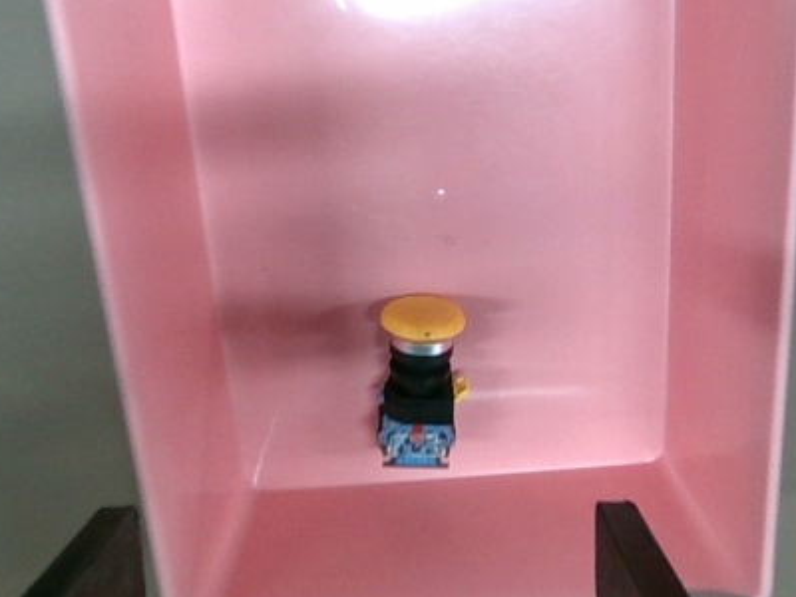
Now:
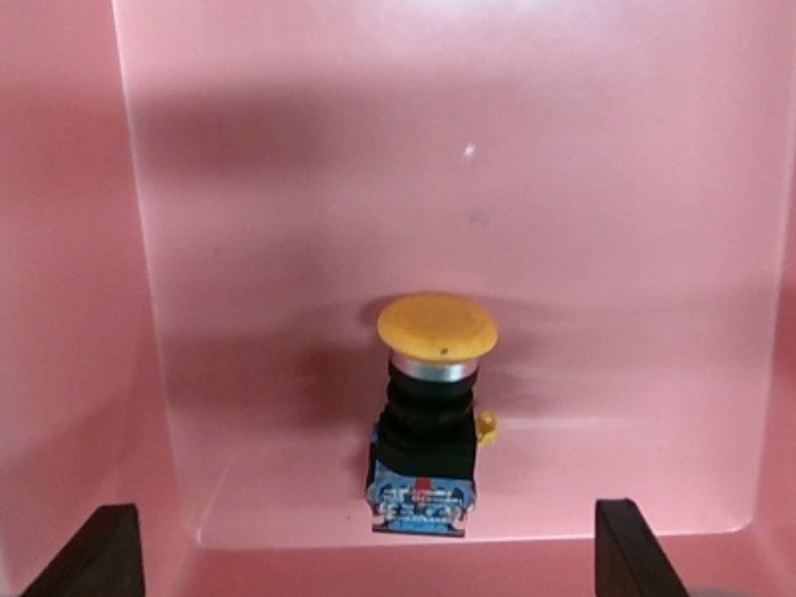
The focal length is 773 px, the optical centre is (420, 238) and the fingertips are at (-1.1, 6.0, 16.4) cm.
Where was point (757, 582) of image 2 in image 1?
[667, 501]
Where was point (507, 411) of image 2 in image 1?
[475, 375]
